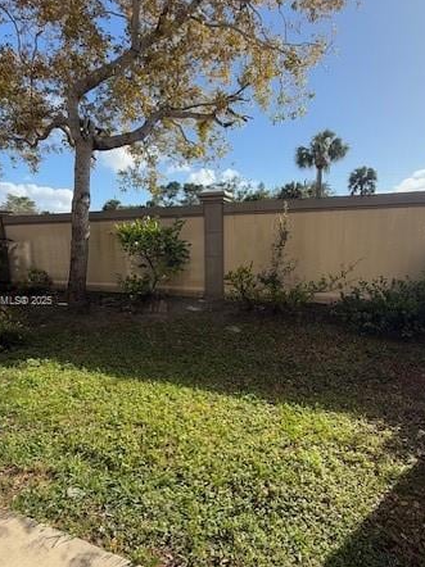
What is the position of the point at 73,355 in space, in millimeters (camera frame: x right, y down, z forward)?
(-1784, 944, 4762)

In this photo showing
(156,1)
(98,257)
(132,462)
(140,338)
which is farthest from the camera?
(98,257)

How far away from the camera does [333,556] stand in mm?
1714

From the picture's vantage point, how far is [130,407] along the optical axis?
324 cm

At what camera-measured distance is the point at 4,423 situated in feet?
9.79

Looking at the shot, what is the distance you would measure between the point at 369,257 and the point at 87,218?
503 centimetres

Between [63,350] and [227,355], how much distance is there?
7.27ft

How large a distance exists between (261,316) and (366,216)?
2.28 m

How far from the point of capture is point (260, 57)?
7246 millimetres

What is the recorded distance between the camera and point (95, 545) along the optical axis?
1787mm

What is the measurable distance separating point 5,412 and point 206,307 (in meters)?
3.95

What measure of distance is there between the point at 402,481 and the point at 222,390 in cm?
177

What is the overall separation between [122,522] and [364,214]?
215 inches

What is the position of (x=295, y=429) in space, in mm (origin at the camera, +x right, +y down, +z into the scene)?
(654, 1148, 2870)

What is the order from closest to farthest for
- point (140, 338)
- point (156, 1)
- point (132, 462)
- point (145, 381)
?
1. point (132, 462)
2. point (145, 381)
3. point (140, 338)
4. point (156, 1)

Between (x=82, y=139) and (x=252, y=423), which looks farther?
(x=82, y=139)

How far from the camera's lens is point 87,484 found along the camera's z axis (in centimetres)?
224

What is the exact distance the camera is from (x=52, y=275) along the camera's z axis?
354 inches

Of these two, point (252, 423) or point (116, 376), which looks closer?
point (252, 423)

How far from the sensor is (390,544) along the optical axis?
1790mm

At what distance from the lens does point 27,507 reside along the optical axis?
206cm

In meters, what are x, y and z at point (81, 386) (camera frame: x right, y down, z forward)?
(-1.32, 1.05, 3.70)

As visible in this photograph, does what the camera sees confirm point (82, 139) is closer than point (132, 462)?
No
